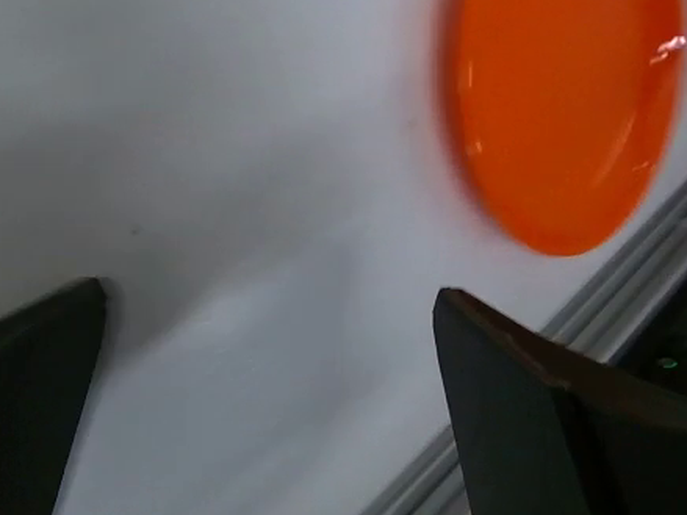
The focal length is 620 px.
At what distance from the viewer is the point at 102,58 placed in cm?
13.9

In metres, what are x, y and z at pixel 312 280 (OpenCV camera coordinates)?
(-0.010, 0.007, 0.194)

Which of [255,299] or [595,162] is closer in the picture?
[255,299]

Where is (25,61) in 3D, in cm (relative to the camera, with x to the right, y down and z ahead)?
(-7.0, -4.3, 12.8)

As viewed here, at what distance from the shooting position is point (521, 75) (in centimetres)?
24.2

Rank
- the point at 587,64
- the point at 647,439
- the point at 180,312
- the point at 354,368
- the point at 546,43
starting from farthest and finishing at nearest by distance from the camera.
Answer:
1. the point at 587,64
2. the point at 546,43
3. the point at 354,368
4. the point at 180,312
5. the point at 647,439

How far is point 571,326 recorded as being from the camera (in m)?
0.306

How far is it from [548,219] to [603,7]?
0.098 meters

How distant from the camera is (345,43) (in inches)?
7.34

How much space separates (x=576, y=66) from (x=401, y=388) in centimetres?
15.4

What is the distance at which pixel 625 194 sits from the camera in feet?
0.961

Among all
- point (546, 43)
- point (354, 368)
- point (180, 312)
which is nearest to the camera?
point (180, 312)

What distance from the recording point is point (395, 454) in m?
0.234

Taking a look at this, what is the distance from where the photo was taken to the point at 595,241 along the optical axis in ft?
0.910

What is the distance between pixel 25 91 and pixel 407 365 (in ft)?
0.518

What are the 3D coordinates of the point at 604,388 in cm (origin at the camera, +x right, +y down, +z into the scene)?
(3.5, 1.8, 8.8)

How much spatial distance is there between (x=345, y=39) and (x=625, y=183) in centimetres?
17.1

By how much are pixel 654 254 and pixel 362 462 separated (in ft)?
0.727

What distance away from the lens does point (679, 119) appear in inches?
13.83

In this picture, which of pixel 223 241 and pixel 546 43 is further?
pixel 546 43

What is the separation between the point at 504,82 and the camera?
23.5cm

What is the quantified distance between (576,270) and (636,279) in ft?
0.198

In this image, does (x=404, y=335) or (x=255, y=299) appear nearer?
(x=255, y=299)
